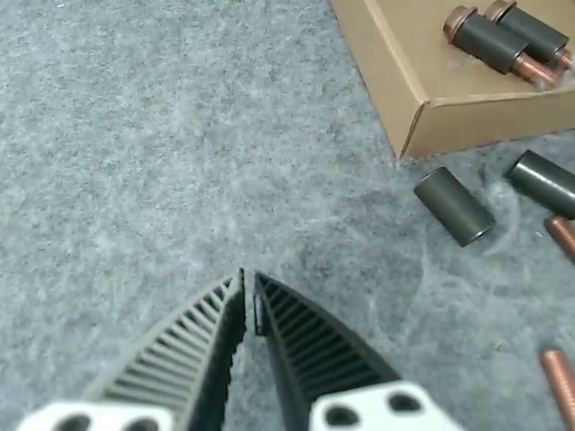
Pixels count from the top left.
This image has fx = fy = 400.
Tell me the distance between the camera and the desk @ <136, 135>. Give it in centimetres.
20.9
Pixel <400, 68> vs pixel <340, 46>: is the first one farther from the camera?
No.
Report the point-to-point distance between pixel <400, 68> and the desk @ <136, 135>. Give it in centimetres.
13.4
